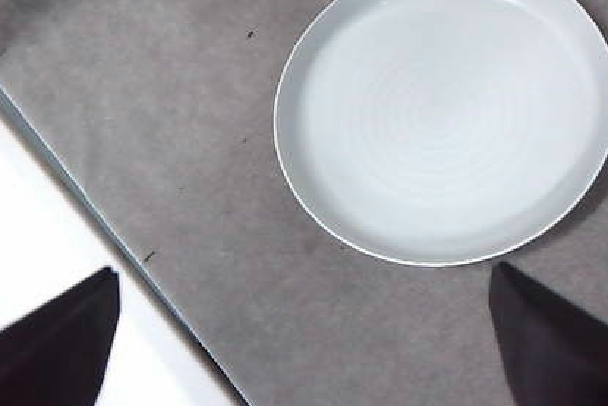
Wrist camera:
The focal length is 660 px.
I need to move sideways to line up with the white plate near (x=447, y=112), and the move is 8cm to the right.
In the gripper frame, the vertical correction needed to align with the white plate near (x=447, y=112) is 5cm down.
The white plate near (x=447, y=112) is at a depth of 37cm.
